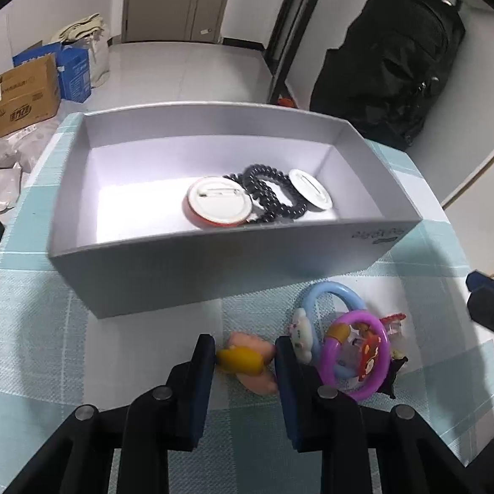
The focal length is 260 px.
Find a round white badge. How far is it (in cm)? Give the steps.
Position in the image: (217, 202)
Endpoints: (188, 187), (251, 216)
Span in pixels = √((251 - 188)² + (216 - 187)²) = 69 px
Physical span ≈ 4.3 cm
Depth = focal length · physical span / span in pixels = 260 · 4.3 / 69 = 16.2 cm
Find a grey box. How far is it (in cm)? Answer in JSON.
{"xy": [166, 264], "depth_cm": 9.3}
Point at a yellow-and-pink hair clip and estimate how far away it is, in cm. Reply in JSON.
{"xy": [245, 361], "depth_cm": 10.8}
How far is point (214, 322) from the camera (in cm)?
13.6
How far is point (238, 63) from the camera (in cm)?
132.6
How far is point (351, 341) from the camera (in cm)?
12.7
